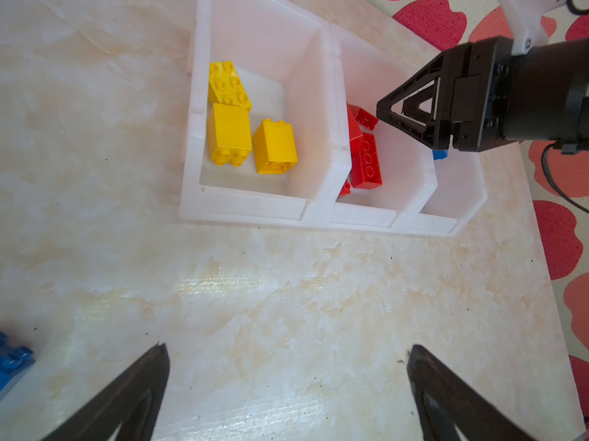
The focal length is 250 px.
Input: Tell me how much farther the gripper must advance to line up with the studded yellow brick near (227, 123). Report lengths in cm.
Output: 16.7 cm
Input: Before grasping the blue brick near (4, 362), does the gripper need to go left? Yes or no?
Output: yes
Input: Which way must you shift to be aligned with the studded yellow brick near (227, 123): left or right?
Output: left
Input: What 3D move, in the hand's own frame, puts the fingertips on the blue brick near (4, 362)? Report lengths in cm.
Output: left by 15.2 cm, down by 3.8 cm, forward by 2.6 cm
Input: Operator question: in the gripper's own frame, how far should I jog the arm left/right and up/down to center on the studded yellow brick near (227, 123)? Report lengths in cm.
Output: left by 5.0 cm, up by 5.8 cm
